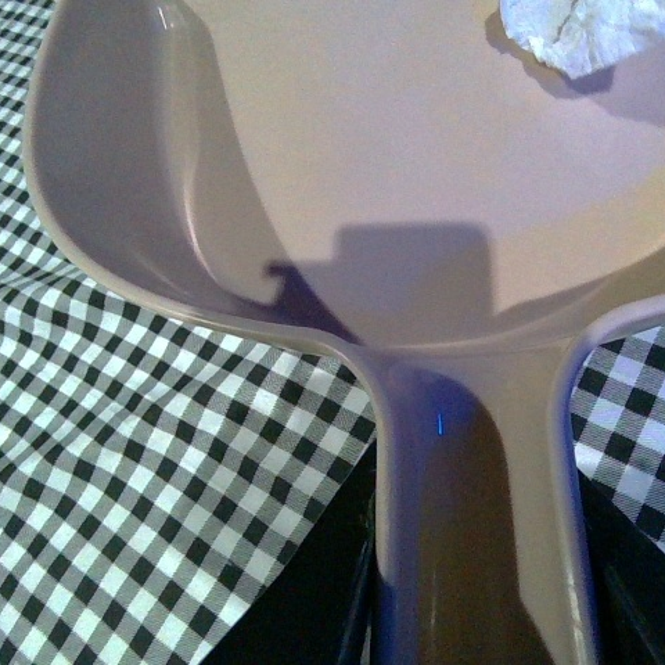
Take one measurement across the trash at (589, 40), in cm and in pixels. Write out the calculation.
Physical size ~ 4.1 cm
Edge pixels: (511, 40), (658, 40)
Size in pixels = 658 - 511 = 147 px
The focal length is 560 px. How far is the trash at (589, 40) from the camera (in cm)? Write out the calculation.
Distance = focal length * physical size / size in pixels = 560 * 4.1 / 147 = 15.6 cm
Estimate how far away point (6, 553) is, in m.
0.266
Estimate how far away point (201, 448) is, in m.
0.264
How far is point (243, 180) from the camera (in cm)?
17.9
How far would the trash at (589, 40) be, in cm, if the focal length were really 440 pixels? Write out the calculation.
Distance = focal length * physical size / size in pixels = 440 * 4.1 / 147 = 12.3 cm
